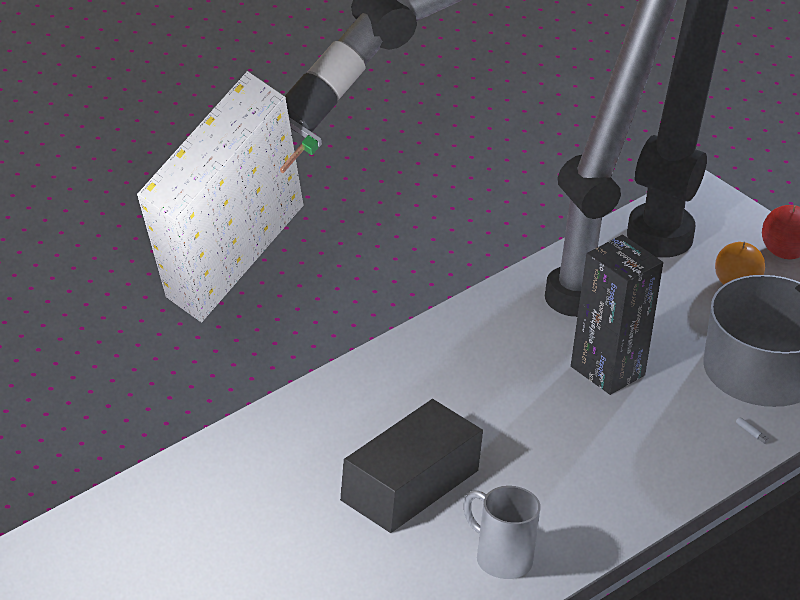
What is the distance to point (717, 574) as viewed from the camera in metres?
3.408

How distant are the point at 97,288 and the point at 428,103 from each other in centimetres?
88.8

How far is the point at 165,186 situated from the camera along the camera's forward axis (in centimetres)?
367.0

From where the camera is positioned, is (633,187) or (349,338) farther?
(633,187)

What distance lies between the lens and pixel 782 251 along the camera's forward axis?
4356 mm

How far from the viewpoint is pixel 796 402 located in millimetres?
4133

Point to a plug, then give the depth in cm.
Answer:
(752, 430), 407.0 cm

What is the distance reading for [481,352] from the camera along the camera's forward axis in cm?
417.1

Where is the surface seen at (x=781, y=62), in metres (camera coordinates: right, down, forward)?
(0.780, -0.485, 6.264)

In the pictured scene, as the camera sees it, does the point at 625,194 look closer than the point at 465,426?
No

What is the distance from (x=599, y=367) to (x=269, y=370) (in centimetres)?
134.8

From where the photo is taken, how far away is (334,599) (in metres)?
3.769

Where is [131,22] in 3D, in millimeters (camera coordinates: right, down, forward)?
(-543, -561, 6200)

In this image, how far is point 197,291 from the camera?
3850mm

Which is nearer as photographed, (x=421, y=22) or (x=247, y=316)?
(x=247, y=316)

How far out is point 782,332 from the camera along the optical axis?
4.245 metres

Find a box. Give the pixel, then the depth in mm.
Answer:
(411, 465), 3867 mm

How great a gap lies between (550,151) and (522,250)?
0.331 m

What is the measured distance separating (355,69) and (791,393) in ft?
2.474
